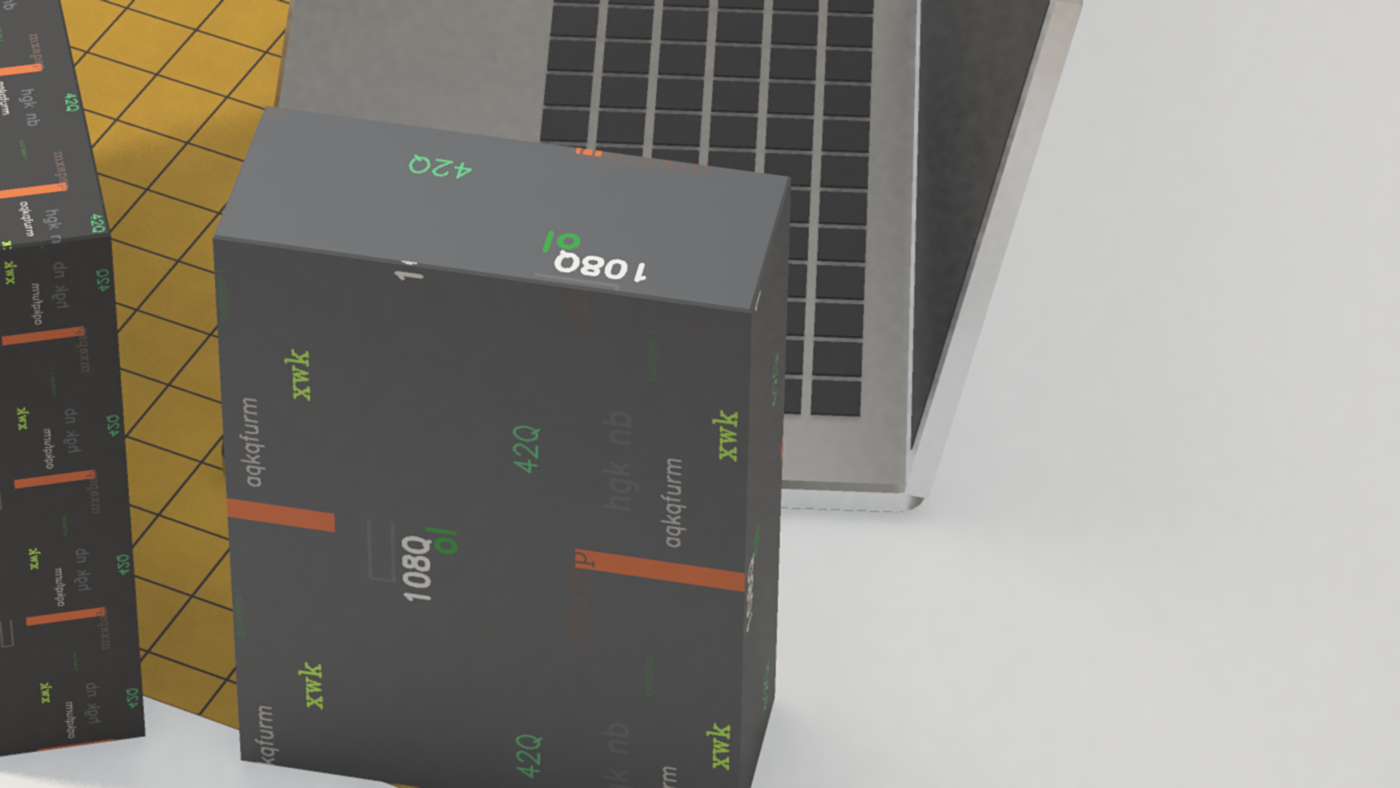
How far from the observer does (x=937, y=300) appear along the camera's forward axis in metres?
1.86

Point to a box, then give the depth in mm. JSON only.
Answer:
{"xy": [501, 457], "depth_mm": 1679}

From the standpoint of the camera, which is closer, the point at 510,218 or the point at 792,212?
the point at 510,218

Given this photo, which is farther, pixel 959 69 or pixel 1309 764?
pixel 959 69

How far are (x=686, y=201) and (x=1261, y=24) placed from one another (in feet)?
1.50

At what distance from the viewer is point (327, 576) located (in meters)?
1.72

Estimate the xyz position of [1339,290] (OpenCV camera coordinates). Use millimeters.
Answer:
(212, -34, 1955)

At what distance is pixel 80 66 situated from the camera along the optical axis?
2034 millimetres

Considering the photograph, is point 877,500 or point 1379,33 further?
point 1379,33

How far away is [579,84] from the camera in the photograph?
200.9 centimetres

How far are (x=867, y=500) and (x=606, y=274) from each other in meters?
0.25

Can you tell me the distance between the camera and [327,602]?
68.16 inches

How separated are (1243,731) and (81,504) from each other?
0.36 meters

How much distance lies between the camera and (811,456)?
187.2 cm

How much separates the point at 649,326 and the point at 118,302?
35.4 centimetres

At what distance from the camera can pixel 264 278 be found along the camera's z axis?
5.419ft

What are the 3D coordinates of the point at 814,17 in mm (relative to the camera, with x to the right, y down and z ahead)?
(40, -130, 2039)

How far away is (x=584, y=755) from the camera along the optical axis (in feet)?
5.75
